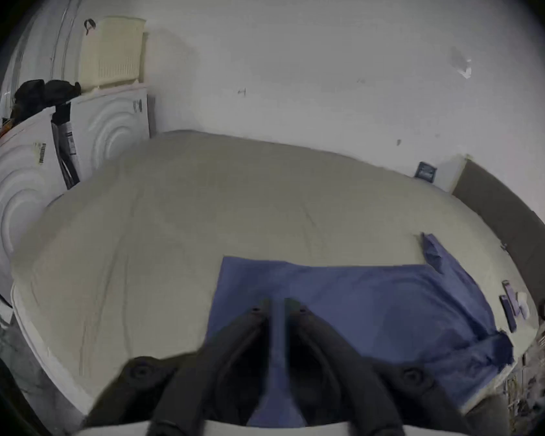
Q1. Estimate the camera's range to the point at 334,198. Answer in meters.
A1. Somewhere near 0.511 m.

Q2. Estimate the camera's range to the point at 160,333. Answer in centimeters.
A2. The depth is 18.5 cm.

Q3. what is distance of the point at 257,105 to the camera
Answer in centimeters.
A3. It's about 91.5 cm away.

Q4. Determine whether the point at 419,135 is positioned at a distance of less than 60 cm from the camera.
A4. no

